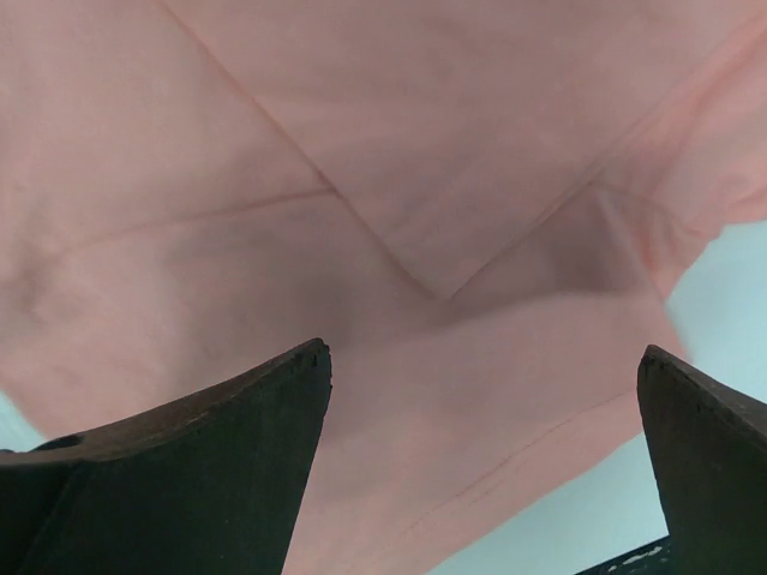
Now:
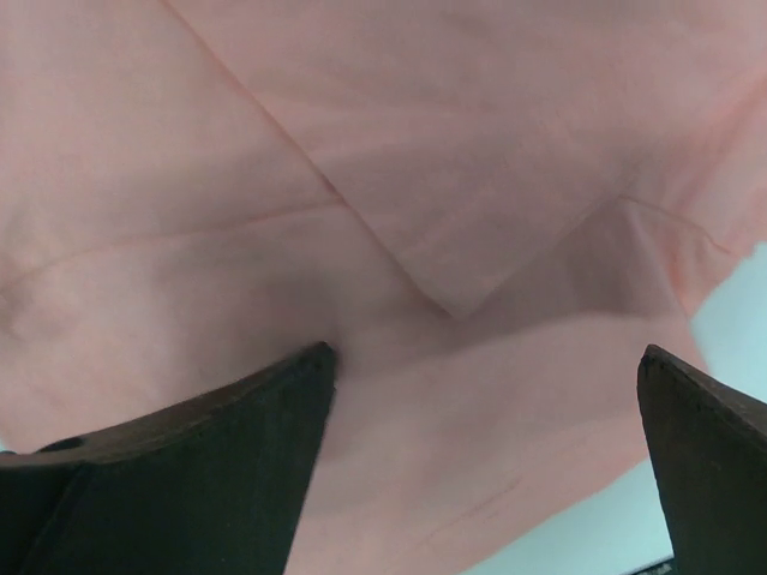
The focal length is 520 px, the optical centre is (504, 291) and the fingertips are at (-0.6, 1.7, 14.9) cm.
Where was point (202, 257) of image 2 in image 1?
[206, 242]
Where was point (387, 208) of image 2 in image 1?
[374, 196]
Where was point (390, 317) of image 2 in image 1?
[380, 297]
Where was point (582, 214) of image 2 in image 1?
[557, 200]
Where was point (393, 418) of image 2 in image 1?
[385, 396]
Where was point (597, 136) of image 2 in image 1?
[566, 127]
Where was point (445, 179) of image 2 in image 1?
[428, 169]
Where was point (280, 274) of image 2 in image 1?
[278, 258]
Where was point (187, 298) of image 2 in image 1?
[192, 281]
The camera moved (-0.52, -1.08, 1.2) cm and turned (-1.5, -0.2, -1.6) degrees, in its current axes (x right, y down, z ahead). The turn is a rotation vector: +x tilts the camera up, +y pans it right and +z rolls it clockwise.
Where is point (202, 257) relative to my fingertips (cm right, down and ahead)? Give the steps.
Match in image 1: (206, 242)
Lens distortion: small
With the camera's turn undone = (206, 242) rotated by (1.5, 0.2, 1.6) degrees = (209, 220)
Shift in y = 220 − 257 = -37 px
Pixels from centre = 220 − 291 = -71 px
Depth = (focal length × move down − pixels from centre × move ahead) ÷ shift = (520 × (-1.08) − (-71) × 1.2) ÷ (-37) = (-561.6 − (-85.2)) ÷ (-37) = -476.4 ÷ (-37) = 12.9 cm
Right of the camera = (x − centre x) × depth ÷ focal length = (202 − 504) × 12.9 ÷ 520 = -7.5 cm
Down from the camera = (y − centre y) × depth ÷ focal length = (257 − 291) × 12.9 ÷ 520 = -0.8 cm
From the fingertips = (right, down, depth) − fingertips = (-7.5, -0.8, 12.9) − (-0.6, 1.7, 14.9) = (-6.9, -2.5, -2.0) cm
Would the fingertips close on that exact spot? no
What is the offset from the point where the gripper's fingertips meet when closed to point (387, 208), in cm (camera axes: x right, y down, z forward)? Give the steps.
Match in image 1: (374, 196)
Lens distortion: small
With the camera's turn undone = (374, 196) rotated by (1.5, 0.2, 1.6) degrees = (378, 178)
Shift in y = 178 − 208 = -30 px
Pixels from centre = 178 − 291 = -113 px
Depth = (focal length × move down − pixels from centre × move ahead) ÷ shift = (520 × (-1.08) − (-113) × 1.2) ÷ (-30) = (-561.6 − (-135.6)) ÷ (-30) = -426 ÷ (-30) = 14.2 cm
Right of the camera = (x − centre x) × depth ÷ focal length = (387 − 504) × 14.2 ÷ 520 = -3.2 cm
Down from the camera = (y − centre y) × depth ÷ focal length = (208 − 291) × 14.2 ÷ 520 = -2.3 cm
From the fingertips = (right, down, depth) − fingertips = (-3.2, -2.3, 14.2) − (-0.6, 1.7, 14.9) = (-2.6, -4.0, -0.7) cm
Would the fingertips close on that exact spot? no
